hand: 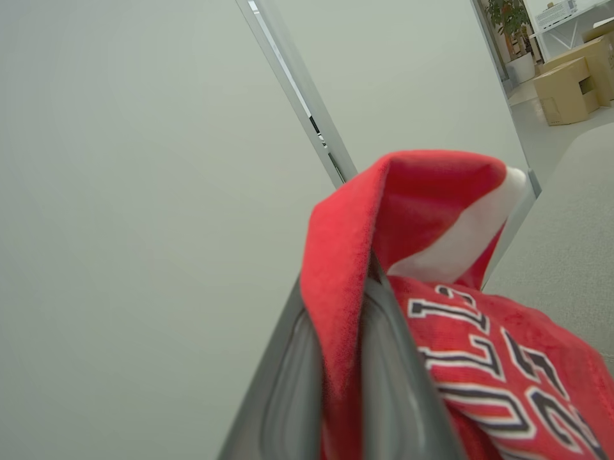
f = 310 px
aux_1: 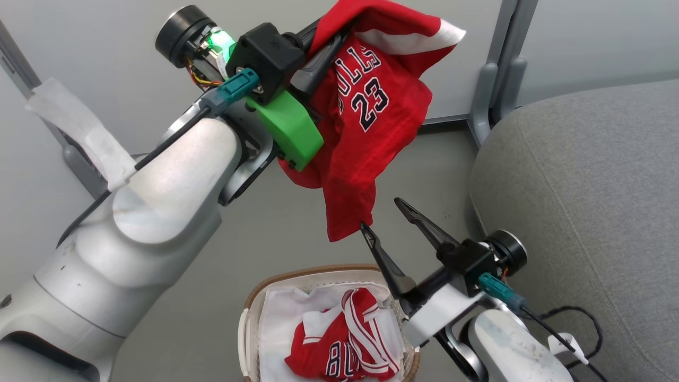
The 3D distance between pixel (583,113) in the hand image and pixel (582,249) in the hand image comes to 2344 millimeters.
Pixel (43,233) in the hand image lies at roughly 446 millimeters from the camera.
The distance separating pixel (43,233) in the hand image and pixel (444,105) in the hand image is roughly 1068 millimeters.
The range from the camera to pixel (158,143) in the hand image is 534 millimeters.
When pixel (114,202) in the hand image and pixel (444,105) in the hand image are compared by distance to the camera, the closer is pixel (114,202) in the hand image.
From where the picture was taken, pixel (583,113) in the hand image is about 2080 millimeters away.
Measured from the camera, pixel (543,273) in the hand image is 565 millimeters away.
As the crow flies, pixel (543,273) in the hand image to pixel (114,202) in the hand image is 768 millimeters.
